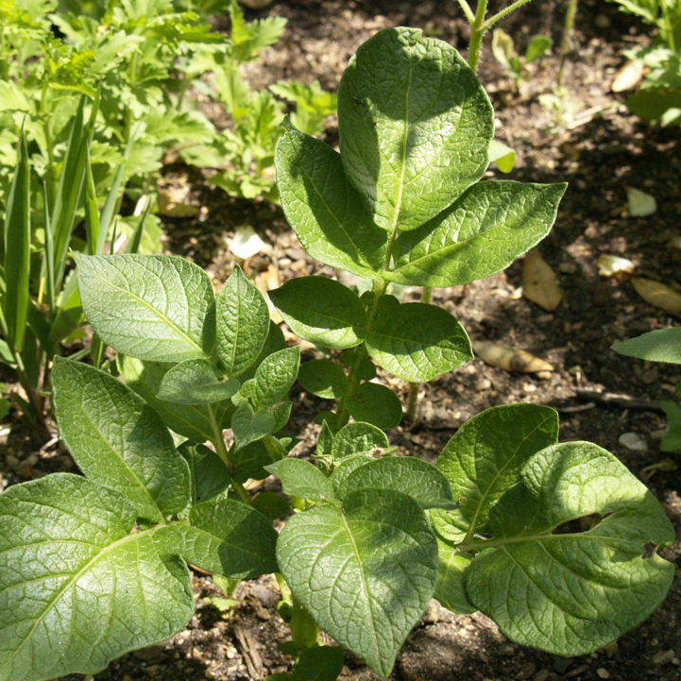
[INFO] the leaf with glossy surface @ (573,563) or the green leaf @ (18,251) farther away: green leaf
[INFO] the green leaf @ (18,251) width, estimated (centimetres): 1.0
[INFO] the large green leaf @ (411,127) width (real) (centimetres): 5.4
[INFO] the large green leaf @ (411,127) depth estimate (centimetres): 39.6
